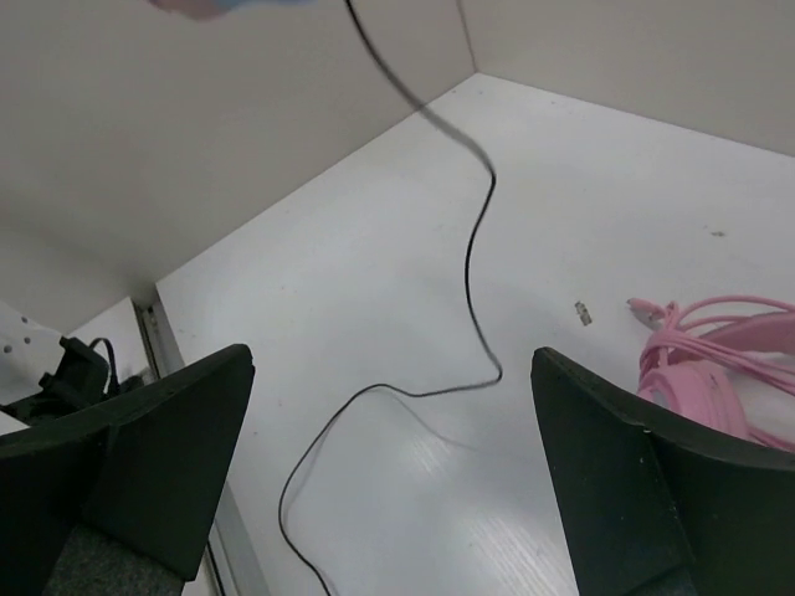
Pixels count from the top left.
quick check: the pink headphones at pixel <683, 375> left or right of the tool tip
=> That's right.
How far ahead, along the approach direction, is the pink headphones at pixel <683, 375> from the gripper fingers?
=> 81 mm from the fingertips.
